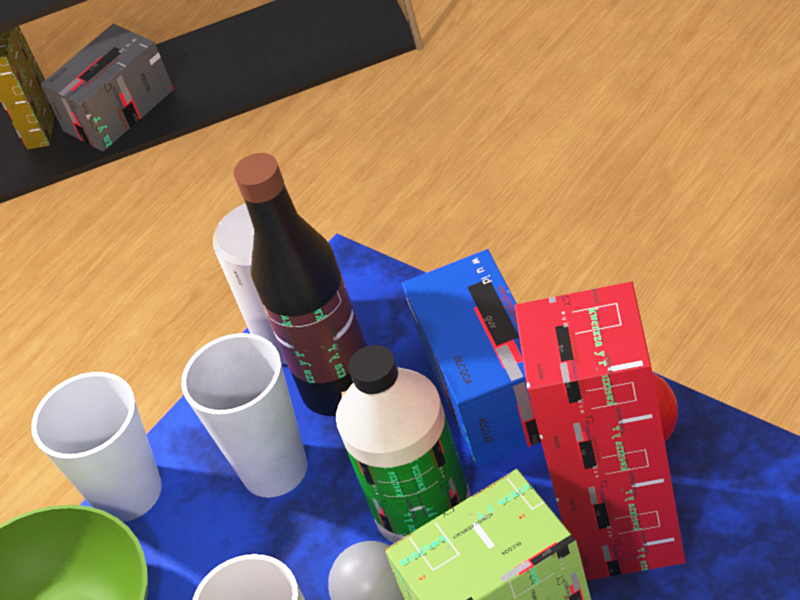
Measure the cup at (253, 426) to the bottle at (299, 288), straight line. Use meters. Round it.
0.10 m
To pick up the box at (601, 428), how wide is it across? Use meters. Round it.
0.07 m
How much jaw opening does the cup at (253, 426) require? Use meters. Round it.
0.06 m
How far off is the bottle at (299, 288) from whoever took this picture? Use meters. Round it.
1.20 m
